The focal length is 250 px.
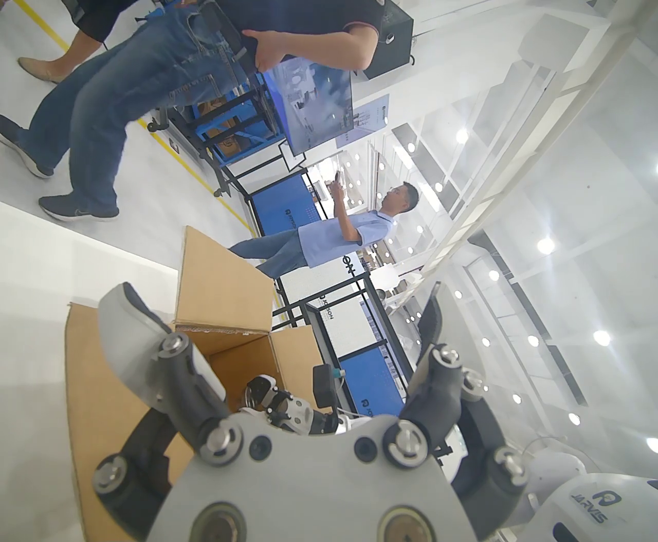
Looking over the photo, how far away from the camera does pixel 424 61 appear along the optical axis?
3.07m

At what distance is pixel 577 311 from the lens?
160.26 inches

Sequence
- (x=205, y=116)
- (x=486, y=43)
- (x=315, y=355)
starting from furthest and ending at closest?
(x=486, y=43)
(x=205, y=116)
(x=315, y=355)

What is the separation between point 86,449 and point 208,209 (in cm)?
243.1

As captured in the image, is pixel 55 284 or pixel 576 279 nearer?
pixel 55 284

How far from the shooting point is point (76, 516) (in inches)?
8.67

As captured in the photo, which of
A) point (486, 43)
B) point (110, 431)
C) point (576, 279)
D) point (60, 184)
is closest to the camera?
point (110, 431)

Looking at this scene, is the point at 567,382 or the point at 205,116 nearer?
the point at 205,116

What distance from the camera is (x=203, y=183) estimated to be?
251.4cm

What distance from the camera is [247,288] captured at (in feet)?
1.43

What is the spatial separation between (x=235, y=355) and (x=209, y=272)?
287 mm

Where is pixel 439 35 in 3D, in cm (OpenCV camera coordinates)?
(171.0, -329.6, 312.8)

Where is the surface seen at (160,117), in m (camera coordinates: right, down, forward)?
(-1.265, -1.287, 1.928)

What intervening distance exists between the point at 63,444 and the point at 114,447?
0.188 ft

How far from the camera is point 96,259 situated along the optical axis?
369 millimetres

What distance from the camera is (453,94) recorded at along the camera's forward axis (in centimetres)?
352.2

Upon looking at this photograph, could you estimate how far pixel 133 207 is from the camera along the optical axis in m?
1.40

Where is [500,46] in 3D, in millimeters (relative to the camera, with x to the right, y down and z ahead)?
(2536, -3128, 3050)

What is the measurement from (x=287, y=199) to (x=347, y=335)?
83.94 inches

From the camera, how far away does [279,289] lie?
11.106 feet

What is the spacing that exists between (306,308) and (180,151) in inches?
83.73

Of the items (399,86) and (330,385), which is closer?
(330,385)

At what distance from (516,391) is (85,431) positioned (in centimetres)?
715.8
